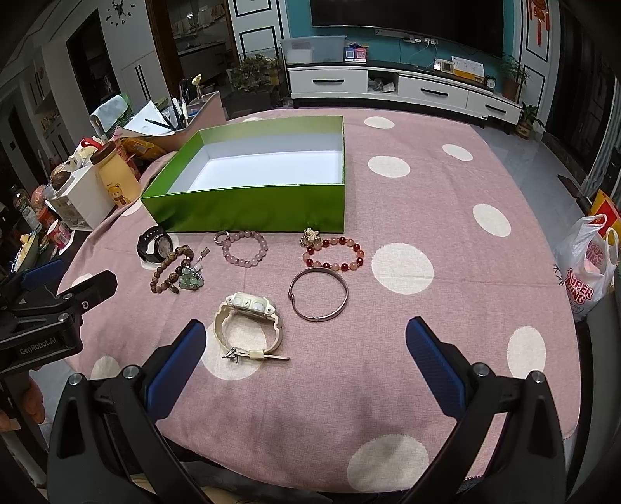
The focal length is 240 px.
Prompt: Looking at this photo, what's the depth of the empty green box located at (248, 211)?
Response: 273 mm.

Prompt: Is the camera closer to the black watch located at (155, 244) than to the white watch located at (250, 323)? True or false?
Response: False.

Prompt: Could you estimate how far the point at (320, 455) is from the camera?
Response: 146 mm.

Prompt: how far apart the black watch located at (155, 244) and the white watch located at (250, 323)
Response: 172 mm.

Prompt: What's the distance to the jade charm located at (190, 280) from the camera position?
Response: 252 mm.

